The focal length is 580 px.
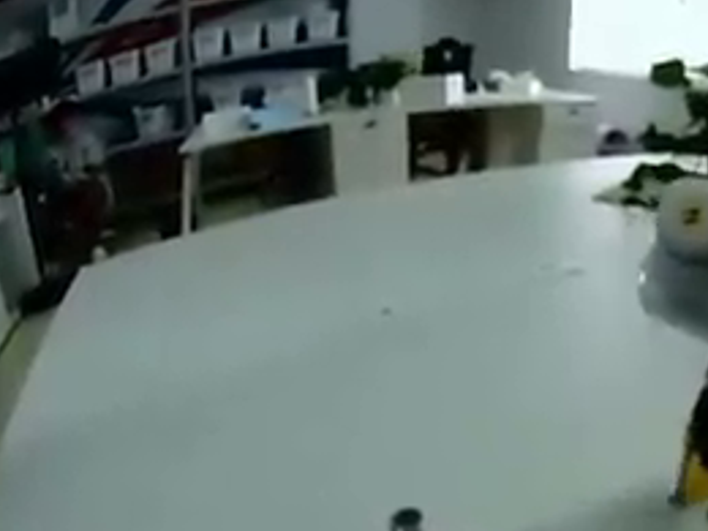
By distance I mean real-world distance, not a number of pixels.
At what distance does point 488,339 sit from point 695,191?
349mm

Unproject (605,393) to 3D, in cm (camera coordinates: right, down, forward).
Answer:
(20.5, 10.4, 43.2)

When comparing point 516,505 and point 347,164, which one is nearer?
point 516,505

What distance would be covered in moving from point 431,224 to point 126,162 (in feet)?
15.35

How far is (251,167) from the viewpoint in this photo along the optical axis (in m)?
4.80

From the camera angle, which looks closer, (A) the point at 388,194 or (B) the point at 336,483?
(B) the point at 336,483

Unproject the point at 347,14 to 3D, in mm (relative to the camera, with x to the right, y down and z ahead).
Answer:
(-242, -2259, 4967)

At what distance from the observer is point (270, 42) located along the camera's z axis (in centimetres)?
488.9

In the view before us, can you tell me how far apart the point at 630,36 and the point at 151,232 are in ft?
11.97

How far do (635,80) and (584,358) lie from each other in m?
3.60

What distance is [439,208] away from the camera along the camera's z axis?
3.388ft

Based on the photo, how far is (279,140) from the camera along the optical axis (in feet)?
15.21

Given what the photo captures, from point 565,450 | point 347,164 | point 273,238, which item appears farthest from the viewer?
point 347,164

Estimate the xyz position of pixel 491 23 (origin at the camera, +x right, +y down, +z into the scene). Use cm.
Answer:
(108.7, -231.6, 505.2)

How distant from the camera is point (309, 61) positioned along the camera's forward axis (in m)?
5.05

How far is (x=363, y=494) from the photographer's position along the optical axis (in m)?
0.38

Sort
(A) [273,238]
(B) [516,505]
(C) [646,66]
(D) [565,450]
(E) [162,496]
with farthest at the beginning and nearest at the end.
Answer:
1. (C) [646,66]
2. (A) [273,238]
3. (E) [162,496]
4. (D) [565,450]
5. (B) [516,505]

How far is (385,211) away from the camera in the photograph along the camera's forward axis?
3.460ft

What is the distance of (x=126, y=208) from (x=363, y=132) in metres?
2.90

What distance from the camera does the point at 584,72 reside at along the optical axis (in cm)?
393.7

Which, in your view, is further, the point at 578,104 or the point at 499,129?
the point at 499,129

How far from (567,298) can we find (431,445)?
0.956ft

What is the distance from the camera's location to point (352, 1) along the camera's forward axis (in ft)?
16.18
